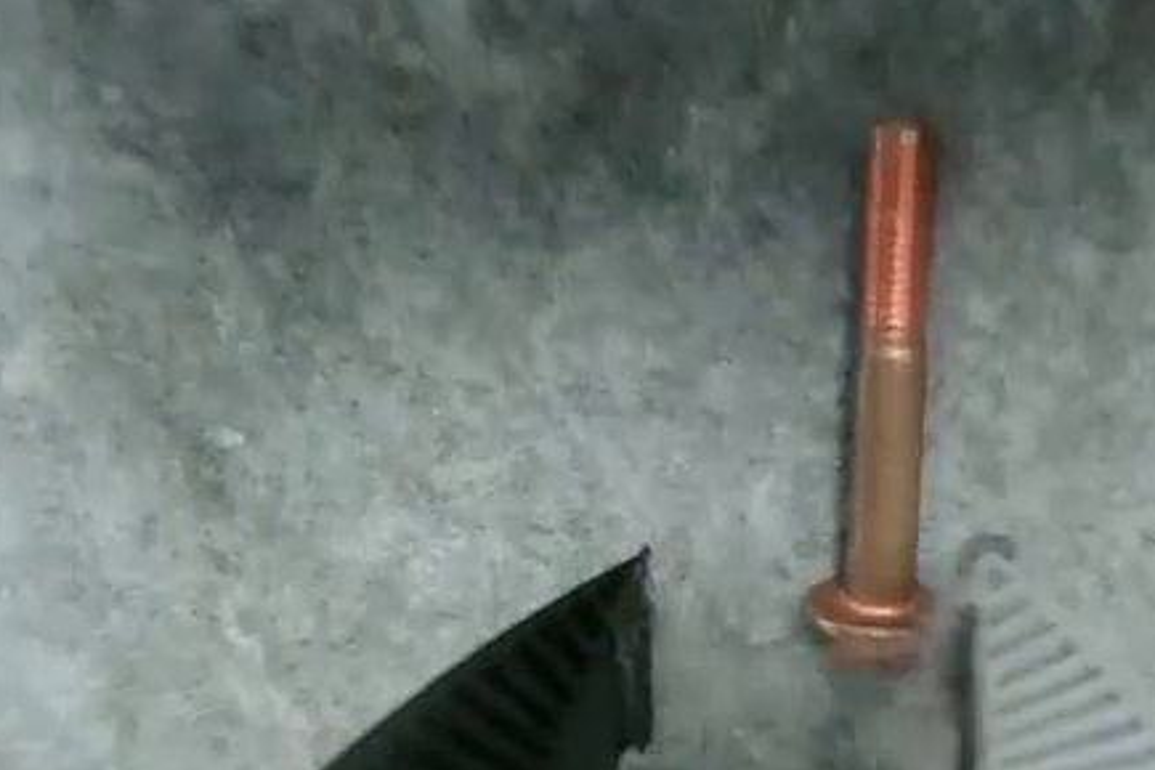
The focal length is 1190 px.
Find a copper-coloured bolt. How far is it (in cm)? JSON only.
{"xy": [869, 612], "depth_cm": 17.4}
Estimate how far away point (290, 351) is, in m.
0.191
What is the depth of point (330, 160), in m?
0.180
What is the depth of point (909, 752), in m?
0.186
